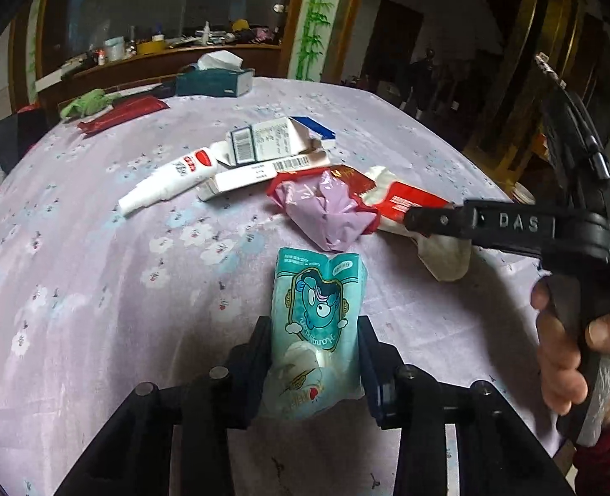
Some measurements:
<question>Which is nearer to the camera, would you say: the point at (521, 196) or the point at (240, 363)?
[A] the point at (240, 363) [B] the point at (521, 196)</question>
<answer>[A]</answer>
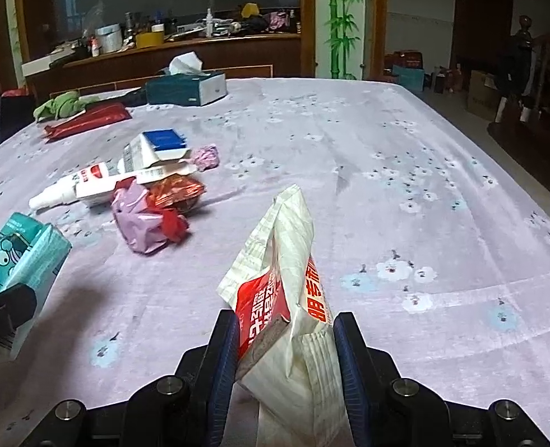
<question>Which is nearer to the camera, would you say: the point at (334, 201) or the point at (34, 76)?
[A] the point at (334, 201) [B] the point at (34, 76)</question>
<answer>[A]</answer>
